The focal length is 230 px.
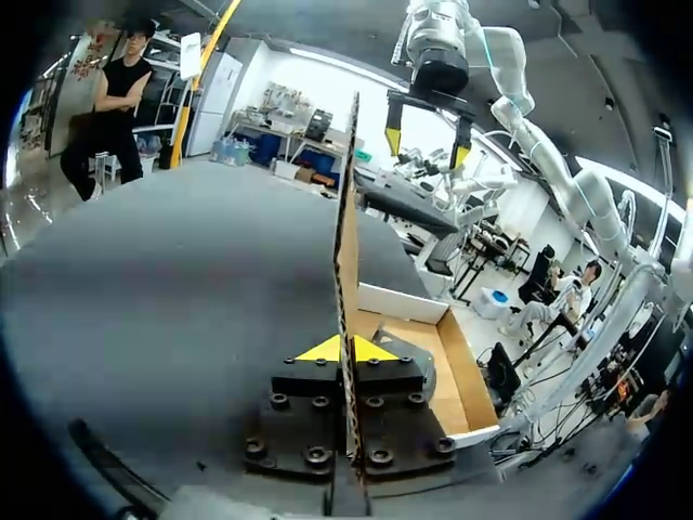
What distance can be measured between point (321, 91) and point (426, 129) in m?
2.366

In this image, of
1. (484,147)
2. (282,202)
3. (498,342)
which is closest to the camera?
(282,202)

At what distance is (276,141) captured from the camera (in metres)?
3.857

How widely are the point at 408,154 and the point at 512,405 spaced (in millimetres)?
2194

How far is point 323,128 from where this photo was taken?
385.4 centimetres

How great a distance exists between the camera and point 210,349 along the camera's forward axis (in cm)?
16.1

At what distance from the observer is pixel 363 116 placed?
4.093 m

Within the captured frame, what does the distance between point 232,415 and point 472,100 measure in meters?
5.591

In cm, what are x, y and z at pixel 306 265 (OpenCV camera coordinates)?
(-6.2, 1.7, 33.7)

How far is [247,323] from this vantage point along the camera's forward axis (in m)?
0.205

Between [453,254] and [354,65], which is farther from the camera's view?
[354,65]

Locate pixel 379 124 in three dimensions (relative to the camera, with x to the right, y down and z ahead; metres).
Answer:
(0.644, -2.707, 4.163)

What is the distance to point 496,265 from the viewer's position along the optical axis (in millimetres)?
4933

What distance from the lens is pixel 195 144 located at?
2.909 metres

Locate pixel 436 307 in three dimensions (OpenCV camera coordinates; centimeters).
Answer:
(12.3, 7.3, 29.7)

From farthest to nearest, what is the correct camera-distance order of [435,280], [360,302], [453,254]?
[453,254] > [435,280] > [360,302]

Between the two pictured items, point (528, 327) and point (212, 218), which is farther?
point (528, 327)

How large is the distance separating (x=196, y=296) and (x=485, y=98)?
18.038ft

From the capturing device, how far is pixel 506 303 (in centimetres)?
217.4

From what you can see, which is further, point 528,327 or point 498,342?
point 528,327

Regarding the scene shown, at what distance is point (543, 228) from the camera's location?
4.594 metres

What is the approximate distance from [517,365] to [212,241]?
178.0cm

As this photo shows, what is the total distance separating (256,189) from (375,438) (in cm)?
59.3
